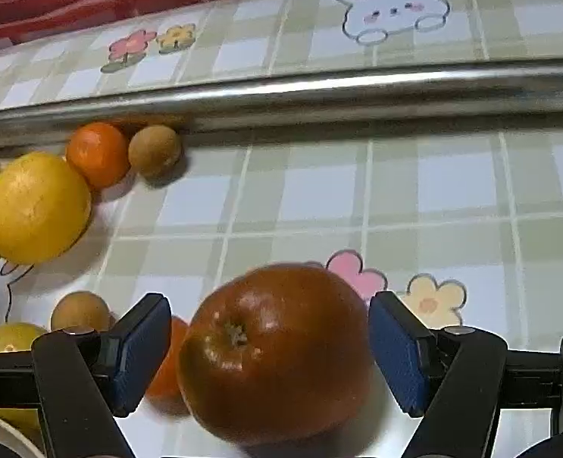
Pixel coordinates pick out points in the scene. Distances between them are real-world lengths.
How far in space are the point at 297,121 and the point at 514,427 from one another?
0.187 meters

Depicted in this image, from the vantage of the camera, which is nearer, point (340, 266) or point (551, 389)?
point (551, 389)

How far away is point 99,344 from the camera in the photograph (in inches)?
4.16

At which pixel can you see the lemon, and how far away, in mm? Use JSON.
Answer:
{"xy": [35, 207], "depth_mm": 267}

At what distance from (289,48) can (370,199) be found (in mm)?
144

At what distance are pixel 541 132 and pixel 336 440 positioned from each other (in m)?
0.173

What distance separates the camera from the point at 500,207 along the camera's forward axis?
0.784 ft

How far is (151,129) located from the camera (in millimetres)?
303

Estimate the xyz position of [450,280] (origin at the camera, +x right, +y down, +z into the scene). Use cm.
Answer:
(6.9, 2.2, 22.6)

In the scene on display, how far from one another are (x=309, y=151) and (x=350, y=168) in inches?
1.07

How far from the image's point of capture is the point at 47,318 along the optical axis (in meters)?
0.273

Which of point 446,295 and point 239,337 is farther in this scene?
point 446,295

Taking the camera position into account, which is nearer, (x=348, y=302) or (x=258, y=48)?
(x=348, y=302)

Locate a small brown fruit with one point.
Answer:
(80, 313)

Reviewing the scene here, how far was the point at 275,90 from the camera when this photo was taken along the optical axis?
28.8 centimetres

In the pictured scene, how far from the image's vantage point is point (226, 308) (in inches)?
7.18

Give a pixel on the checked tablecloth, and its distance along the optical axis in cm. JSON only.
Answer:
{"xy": [561, 233], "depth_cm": 22.1}

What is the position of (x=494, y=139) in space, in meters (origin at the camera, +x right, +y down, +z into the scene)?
(0.104, -0.042, 0.261)

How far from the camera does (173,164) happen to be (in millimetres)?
316

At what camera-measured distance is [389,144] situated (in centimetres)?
28.0

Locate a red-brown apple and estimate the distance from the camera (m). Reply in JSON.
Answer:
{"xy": [273, 355], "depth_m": 0.170}
